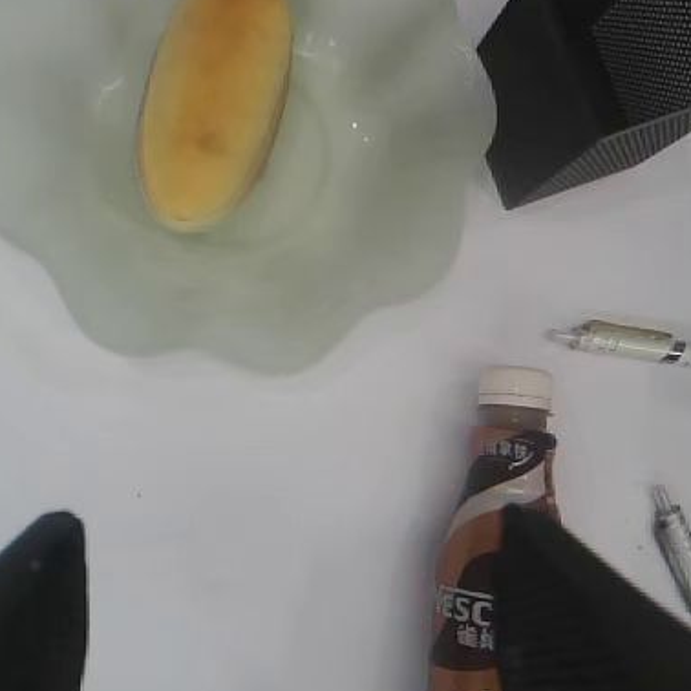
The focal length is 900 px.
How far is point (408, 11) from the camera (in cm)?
39.4
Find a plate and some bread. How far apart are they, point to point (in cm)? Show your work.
Plate: pixel (57, 169), depth ≈ 39.6 cm
Bread: pixel (214, 90), depth ≈ 36.1 cm
Difference across the image ≈ 7.6 cm
Depth difference = 39.6 − 36.1 = 3.5 cm
Total distance = √(difference across the image² + depth difference²) = √(7.6² + 3.5²) = 8.4 cm
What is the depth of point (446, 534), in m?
0.390
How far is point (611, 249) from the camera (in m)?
0.437
